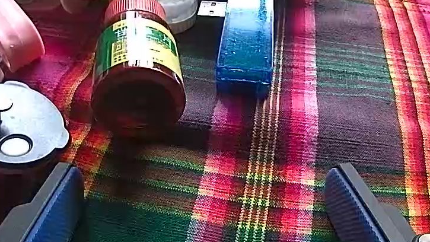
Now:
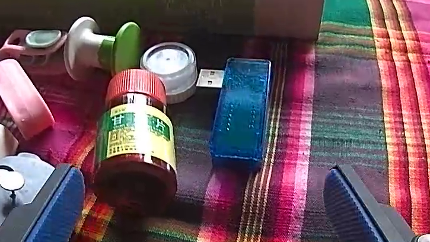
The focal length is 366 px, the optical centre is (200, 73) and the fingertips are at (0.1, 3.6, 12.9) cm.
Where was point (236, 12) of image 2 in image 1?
out of view
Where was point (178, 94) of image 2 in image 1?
[178, 23]
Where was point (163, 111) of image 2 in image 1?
[165, 27]
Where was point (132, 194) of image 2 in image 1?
[134, 108]
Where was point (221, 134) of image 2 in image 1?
[227, 57]
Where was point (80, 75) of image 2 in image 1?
[74, 7]
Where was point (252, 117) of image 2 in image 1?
[258, 43]
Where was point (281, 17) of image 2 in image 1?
out of view
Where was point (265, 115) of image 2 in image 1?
[270, 42]
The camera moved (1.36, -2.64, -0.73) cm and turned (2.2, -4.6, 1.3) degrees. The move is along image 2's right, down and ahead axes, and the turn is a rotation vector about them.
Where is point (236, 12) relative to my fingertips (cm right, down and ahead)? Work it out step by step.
Same point in image 1: out of view, so can't triangulate
Depth by eye ≈ 19.8 cm
Right of the camera = (x - centre x) * depth / focal length = (236 - 200) * 19.8 / 366 = 1.9 cm
Down from the camera = (y - centre y) * depth / focal length = (12 - 73) * 19.8 / 366 = -3.3 cm
Offset = (right, down, depth) - fingertips = (1.9, -3.3, 19.8) - (0.1, 3.6, 12.9) = (1.8, -6.9, 6.9) cm
Would the fingertips close on that exact spot? no
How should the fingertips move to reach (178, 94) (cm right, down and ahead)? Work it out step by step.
Same point in image 1: (178, 23)
Lens distortion: small
Without the rotation = (178, 23) rotated by (-2.2, 4.6, -1.3) degrees = (206, 38)
Disparity in y = 38 - 94 = -56 px
Pixels from centre = 38 - 73 = -35 px
Depth = (focal length * move down - pixels from centre * move ahead) / disparity = (366 * (-2.64) - (-35) * (-0.73)) / (-56) = (-966.24 - 25.55) / (-56) = -991.79 / (-56) = 17.7 cm
Right of the camera = (x - centre x) * depth / focal length = (178 - 200) * 17.7 / 366 = -1.1 cm
Down from the camera = (y - centre y) * depth / focal length = (94 - 73) * 17.7 / 366 = 1.0 cm
Offset = (right, down, depth) - fingertips = (-1.1, 1.0, 17.7) - (0.1, 3.6, 12.9) = (-1.2, -2.6, 4.8) cm
Would the fingertips close on that exact spot? no
